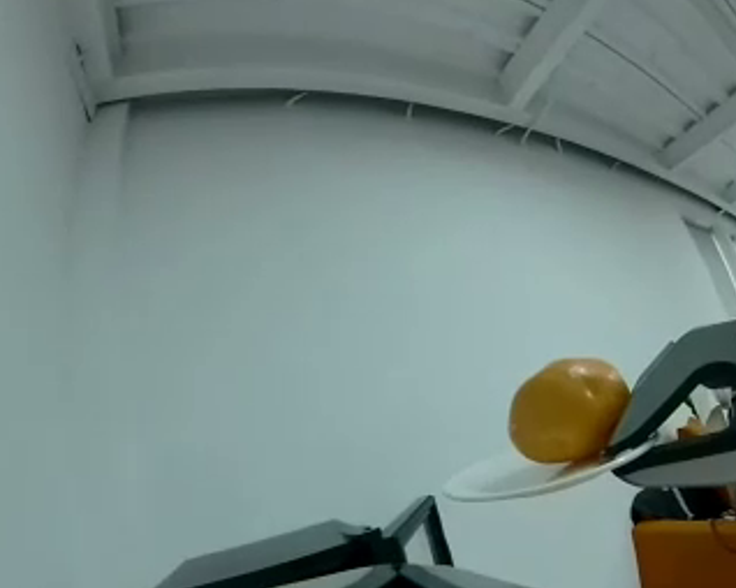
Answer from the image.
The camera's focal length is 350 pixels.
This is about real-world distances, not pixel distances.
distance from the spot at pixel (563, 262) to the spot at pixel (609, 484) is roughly 0.97 meters
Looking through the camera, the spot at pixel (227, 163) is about 1.24 meters away.
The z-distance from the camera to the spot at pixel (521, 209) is 1.56 meters.
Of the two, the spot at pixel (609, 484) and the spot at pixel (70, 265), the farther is the spot at pixel (609, 484).
